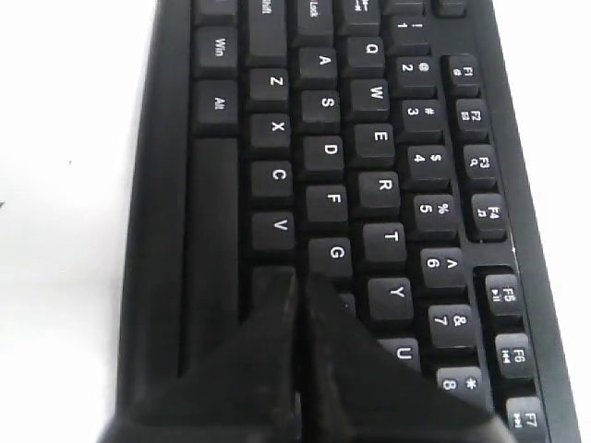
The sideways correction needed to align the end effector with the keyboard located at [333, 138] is 13 millimeters to the right.
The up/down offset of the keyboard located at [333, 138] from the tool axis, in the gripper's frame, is 37 millimeters up.
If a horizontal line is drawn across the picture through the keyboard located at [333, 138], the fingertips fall below it.
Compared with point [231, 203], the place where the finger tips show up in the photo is lower.
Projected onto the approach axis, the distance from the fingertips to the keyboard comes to 64 millimeters.
